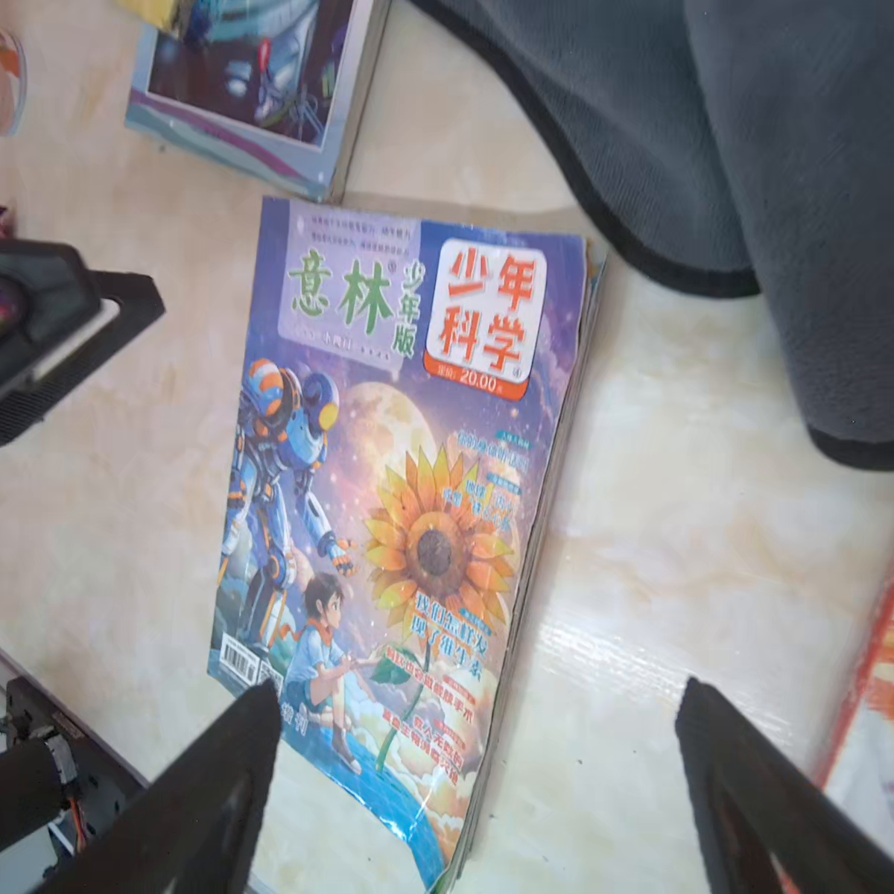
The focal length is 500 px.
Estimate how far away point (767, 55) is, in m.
0.140
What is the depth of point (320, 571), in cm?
26.0
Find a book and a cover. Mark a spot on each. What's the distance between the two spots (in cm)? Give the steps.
Book: at (419, 327), depth: about 21.9 cm
Cover: at (249, 91), depth: about 26.7 cm
Gap in the image plane: about 15.9 cm
Depth gap = 26.7 - 21.9 = 4.8 cm
Total distance = sqrt(gap in the image plane^2 + depth gap^2) = sqrt(15.9^2 + 4.8^2) = 16.6 cm
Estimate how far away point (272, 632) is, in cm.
28.0
